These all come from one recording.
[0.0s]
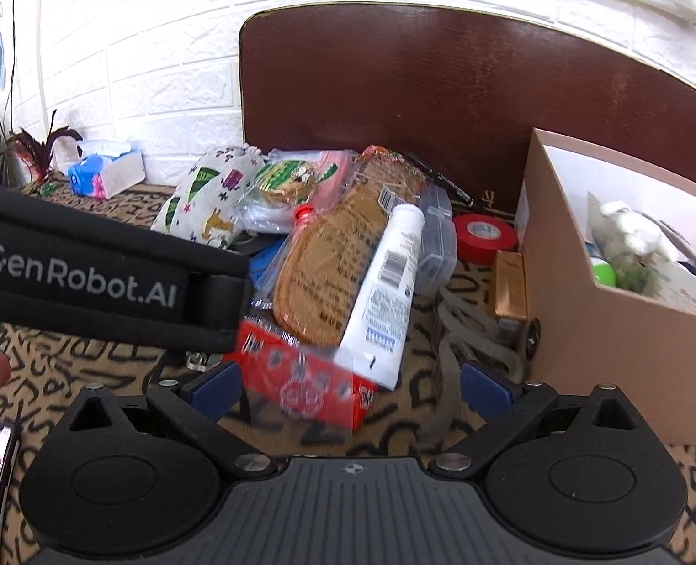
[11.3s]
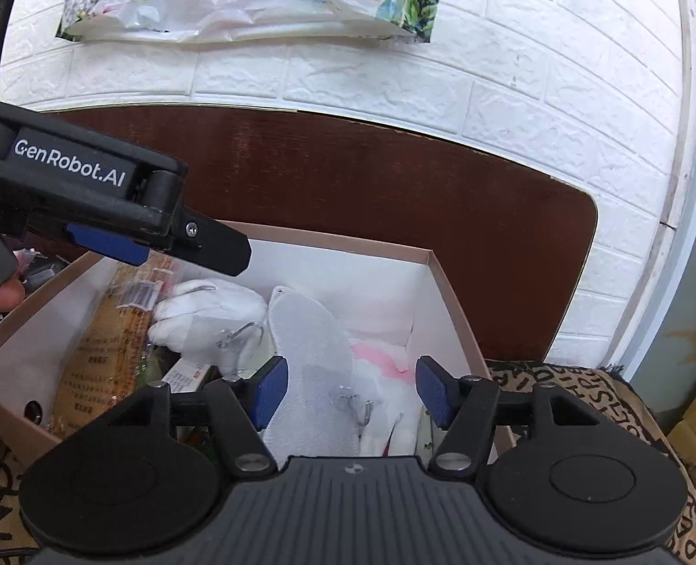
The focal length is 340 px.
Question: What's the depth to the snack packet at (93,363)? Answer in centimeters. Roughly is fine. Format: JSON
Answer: {"answer_cm": 19}

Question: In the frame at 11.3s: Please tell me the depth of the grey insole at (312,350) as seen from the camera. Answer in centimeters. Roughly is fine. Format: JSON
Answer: {"answer_cm": 24}

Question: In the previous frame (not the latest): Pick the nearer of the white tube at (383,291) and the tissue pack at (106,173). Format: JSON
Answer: {"answer": "white tube"}

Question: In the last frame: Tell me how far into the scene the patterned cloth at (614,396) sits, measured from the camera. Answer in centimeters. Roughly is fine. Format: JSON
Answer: {"answer_cm": 33}

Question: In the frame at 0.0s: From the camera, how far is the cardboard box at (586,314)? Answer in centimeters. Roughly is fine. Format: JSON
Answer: {"answer_cm": 12}

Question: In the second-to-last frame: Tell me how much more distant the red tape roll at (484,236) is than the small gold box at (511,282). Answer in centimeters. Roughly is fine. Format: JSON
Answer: {"answer_cm": 7}

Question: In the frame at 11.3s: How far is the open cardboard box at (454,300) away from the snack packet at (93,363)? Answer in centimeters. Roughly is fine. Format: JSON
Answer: {"answer_cm": 27}

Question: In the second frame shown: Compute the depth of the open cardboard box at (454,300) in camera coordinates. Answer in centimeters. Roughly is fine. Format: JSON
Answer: {"answer_cm": 25}

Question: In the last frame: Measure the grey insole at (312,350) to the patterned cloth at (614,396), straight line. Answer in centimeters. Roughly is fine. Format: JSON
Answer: {"answer_cm": 40}

